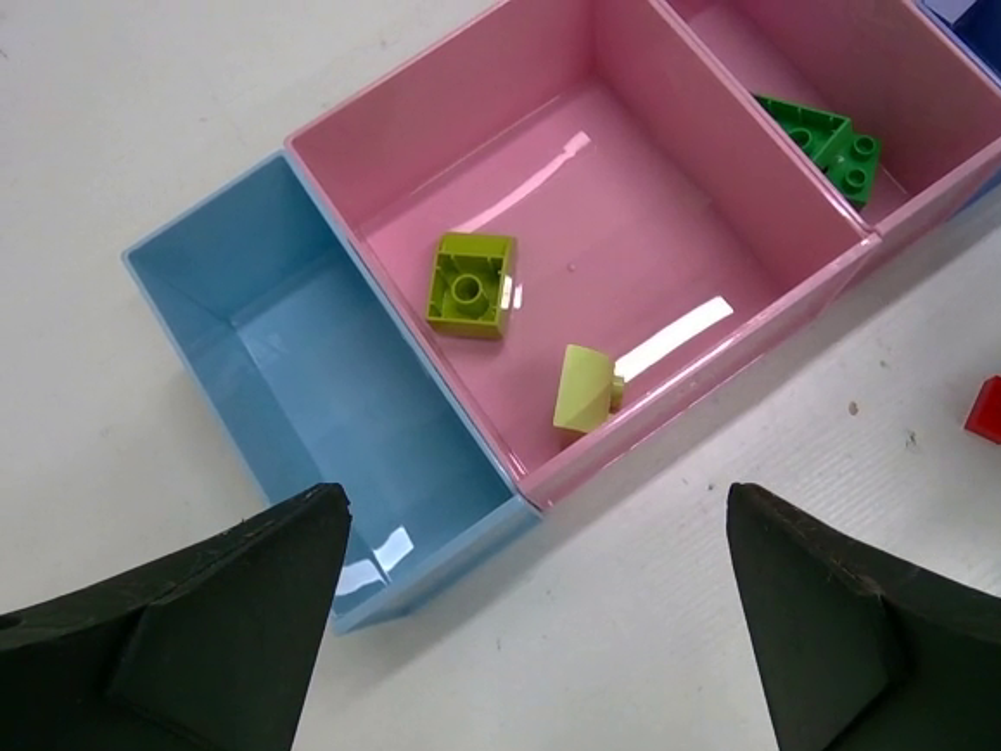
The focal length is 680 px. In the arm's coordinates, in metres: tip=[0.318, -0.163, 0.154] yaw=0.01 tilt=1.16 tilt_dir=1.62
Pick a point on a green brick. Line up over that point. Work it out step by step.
Green brick: at (471, 284)
Going straight down, the gripper lands at: (575, 551)
Gap right in the image ≈ -0.043 m
Gap up in the image ≈ 0.113 m
Image right, in the arm's axes = (cos(yaw), sin(yaw)) = (cos(0.01), sin(0.01)) = (1.000, 0.010)
Image up, in the arm's axes = (-sin(yaw), cos(yaw)) = (-0.010, 1.000)
Move = gap right × image right + gap up × image up = -0.043 × (1.000, 0.010) + 0.113 × (-0.010, 1.000) = (-0.044, 0.113) m
Goal = tip + move = (0.318, -0.163) + (-0.044, 0.113) = (0.274, -0.050) m
Distance to move = √((-0.044)² + 0.113²) = 0.121 m
Lined up already (within 0.02 m)? 0.121 ≥ 0.02, so no
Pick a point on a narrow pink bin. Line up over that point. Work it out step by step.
Narrow pink bin: at (574, 128)
Going straight down, the gripper lands at: (575, 551)
Gap right in the image ≈ 0.003 m
Gap up in the image ≈ 0.200 m
Image right, in the arm's axes = (cos(yaw), sin(yaw)) = (cos(0.01), sin(0.01)) = (1.000, 0.010)
Image up, in the arm's axes = (-sin(yaw), cos(yaw)) = (-0.010, 1.000)
Move = gap right × image right + gap up × image up = 0.003 × (1.000, 0.010) + 0.200 × (-0.010, 1.000) = (0.001, 0.200) m
Goal = tip + move = (0.318, -0.163) + (0.001, 0.200) = (0.319, 0.037) m
Distance to move = √(0.001² + 0.200²) = 0.200 m
Lined up already (within 0.02 m)? 0.200 ≥ 0.02, so no
